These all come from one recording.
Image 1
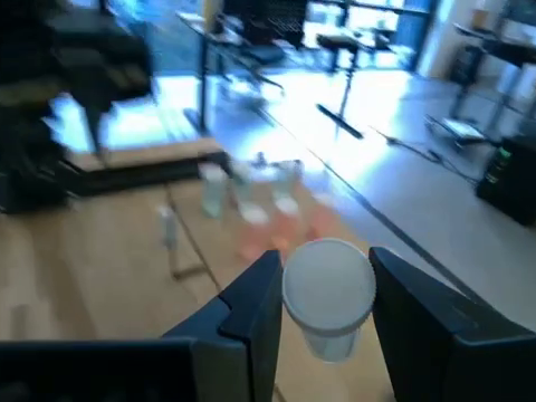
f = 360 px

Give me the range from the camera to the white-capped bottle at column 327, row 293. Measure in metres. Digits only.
0.09
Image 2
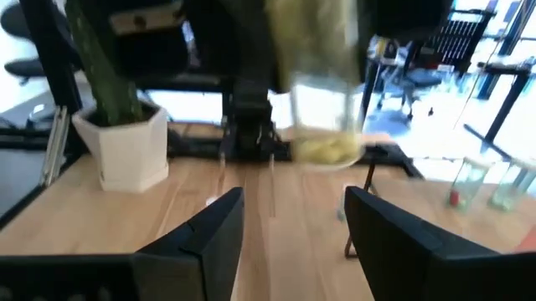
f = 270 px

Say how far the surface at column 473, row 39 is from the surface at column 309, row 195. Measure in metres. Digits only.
2.20
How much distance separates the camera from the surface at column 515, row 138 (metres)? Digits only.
2.87
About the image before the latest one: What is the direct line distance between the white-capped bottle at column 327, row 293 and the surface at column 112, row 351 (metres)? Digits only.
0.06
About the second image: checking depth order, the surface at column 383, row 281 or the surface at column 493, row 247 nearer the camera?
surface at column 383, row 281
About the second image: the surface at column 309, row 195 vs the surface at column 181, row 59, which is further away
surface at column 309, row 195
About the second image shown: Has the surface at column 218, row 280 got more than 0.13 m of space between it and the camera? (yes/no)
no
